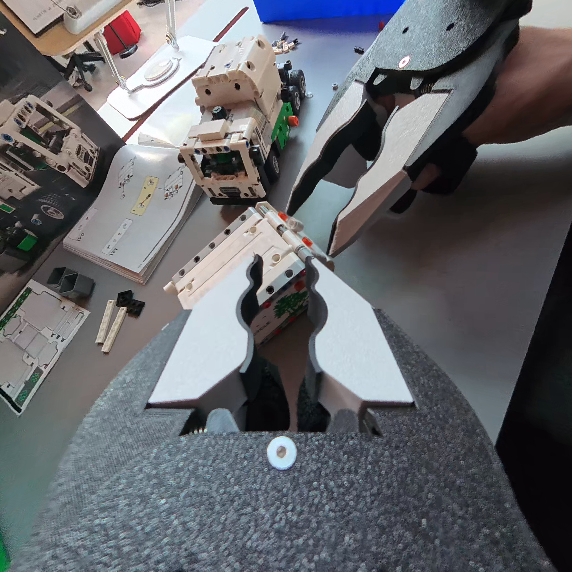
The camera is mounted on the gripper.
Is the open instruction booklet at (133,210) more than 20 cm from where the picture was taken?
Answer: Yes.
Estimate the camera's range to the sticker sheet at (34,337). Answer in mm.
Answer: Roughly 285 mm.
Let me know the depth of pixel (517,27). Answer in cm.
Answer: It's roughly 10.9 cm from the lens.
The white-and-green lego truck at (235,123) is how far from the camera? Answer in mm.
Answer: Close to 216 mm.
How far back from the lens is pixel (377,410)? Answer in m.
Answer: Around 0.062 m.
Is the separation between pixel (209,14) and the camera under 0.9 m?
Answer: Yes.
